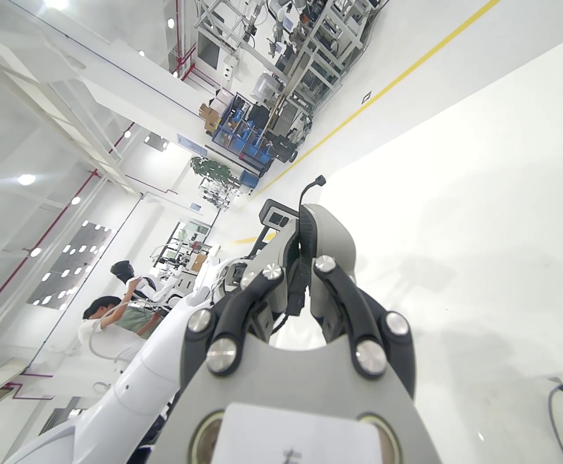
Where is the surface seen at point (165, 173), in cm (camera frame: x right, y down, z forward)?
(-423.1, -138.6, 619.7)

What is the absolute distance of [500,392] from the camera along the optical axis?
7.00 inches

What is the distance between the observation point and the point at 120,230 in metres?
5.740

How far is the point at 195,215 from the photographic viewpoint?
6.397m

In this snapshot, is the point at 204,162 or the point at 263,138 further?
the point at 204,162

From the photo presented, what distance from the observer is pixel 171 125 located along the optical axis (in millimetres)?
4371

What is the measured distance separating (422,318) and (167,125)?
18.316ft

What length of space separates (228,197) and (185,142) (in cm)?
177.0

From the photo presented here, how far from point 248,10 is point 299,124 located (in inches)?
81.37

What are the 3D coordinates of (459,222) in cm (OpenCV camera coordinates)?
(22.5, 0.8, 27.3)

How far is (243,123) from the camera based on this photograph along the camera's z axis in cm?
443.4

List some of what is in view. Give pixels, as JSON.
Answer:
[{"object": "black zip tie", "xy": [319, 180]}]

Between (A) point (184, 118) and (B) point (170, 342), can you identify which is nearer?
(B) point (170, 342)

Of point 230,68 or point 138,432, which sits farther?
point 230,68

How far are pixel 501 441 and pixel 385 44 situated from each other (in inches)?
140.28

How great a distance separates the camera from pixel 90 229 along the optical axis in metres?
5.438

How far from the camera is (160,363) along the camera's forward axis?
276 millimetres

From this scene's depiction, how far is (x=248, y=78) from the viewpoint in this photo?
182.37 inches
